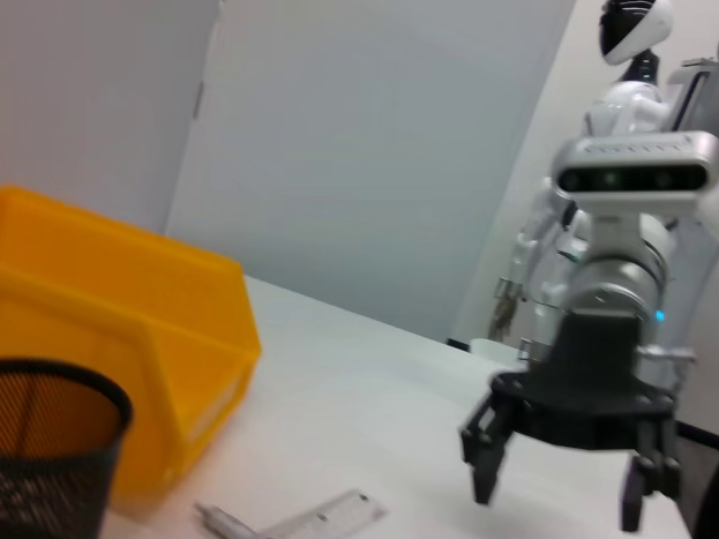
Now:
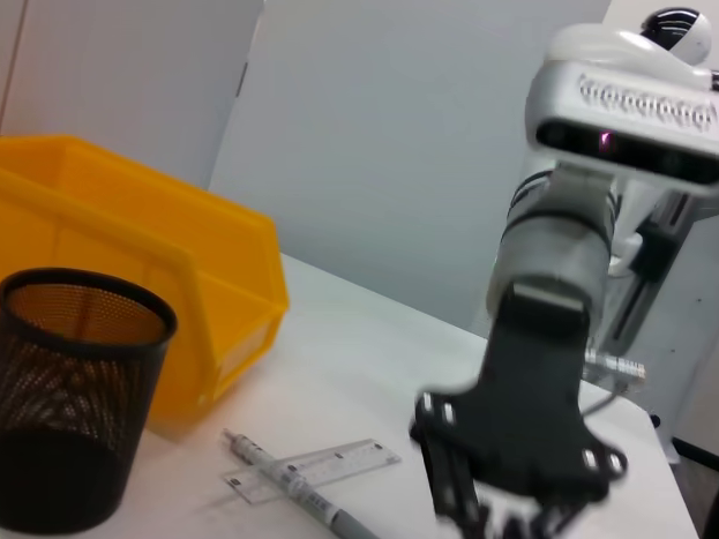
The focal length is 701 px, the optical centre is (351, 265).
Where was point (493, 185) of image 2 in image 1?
[467, 192]
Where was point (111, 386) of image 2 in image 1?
[59, 499]
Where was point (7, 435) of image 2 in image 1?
out of view
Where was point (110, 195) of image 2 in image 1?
[60, 246]
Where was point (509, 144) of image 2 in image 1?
[481, 150]
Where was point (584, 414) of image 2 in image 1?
hidden
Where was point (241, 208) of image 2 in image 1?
[203, 253]
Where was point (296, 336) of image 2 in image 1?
[271, 374]
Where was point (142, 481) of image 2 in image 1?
out of view
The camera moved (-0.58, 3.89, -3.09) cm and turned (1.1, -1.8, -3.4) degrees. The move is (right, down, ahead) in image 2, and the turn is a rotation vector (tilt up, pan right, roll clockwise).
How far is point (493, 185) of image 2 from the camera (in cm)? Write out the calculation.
In image 1: (467, 192)
Lens distortion: small
With the camera's turn undone = (467, 192) rotated by (-1.1, 1.8, 3.4) degrees = (493, 213)
Shift in y = 213 - 185 = 28 px
Pixels from centre = 213 - 265 = -52 px
Depth = (focal length · move down - pixels from centre · move ahead) / shift = (701 · 3.89 - (-52) · (-3.09)) / 28 = (2726.89 - 160.68) / 28 = 2566.21 / 28 = 91.7 cm
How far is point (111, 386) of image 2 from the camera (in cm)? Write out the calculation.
In image 1: (59, 499)
Lens distortion: small
With the camera's turn undone = (59, 499) rotated by (-1.1, 1.8, 3.4) degrees = (69, 494)
Shift in y = 494 - 386 = 108 px
Pixels from centre = 494 - 265 = 229 px
Depth = (focal length · move down - pixels from centre · move ahead) / shift = (701 · 3.89 - 229 · (-3.09)) / 108 = (2726.89 - (-707.61)) / 108 = 3434.5 / 108 = 31.8 cm
